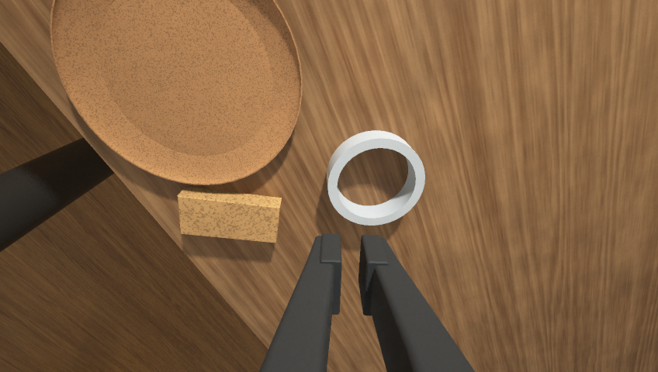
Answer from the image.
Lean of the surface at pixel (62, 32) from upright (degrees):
61
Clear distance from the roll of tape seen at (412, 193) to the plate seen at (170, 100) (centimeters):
4.6
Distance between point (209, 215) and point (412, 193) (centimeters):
20.2
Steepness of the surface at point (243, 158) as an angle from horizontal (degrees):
17
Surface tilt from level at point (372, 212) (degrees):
90
